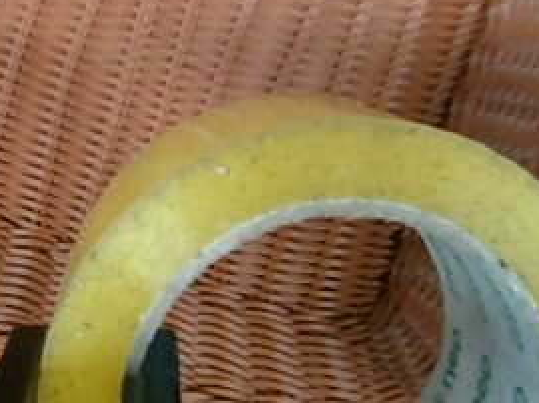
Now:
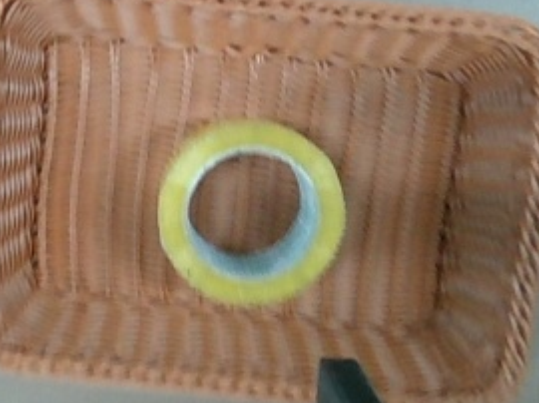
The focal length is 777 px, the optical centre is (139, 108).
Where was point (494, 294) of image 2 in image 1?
hidden
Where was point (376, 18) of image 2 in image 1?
out of view
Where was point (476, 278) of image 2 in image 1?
hidden
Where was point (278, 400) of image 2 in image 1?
hidden
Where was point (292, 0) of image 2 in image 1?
out of view
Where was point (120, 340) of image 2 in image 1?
out of view
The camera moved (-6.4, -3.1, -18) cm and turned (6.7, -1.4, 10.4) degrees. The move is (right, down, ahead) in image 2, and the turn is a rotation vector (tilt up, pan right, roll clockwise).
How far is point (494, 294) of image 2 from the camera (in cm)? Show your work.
In image 1: hidden, so can't triangulate
Depth by eye ~ 47.4 cm
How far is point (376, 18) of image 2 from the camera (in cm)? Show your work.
In image 1: out of view, so can't triangulate
Depth by eye ~ 45.5 cm
